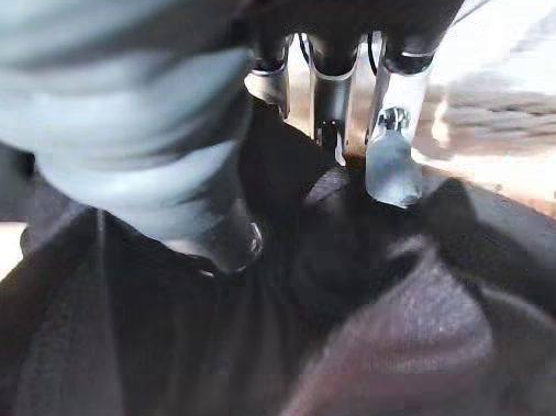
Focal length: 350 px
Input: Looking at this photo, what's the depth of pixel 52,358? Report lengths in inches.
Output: 3.7 in
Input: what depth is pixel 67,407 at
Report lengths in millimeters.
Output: 91 mm
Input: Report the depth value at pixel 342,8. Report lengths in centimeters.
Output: 7.4 cm
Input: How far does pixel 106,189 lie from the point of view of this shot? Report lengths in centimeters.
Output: 7.3 cm
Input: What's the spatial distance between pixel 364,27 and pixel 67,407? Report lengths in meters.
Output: 0.122 m
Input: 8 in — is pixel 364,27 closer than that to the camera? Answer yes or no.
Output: Yes
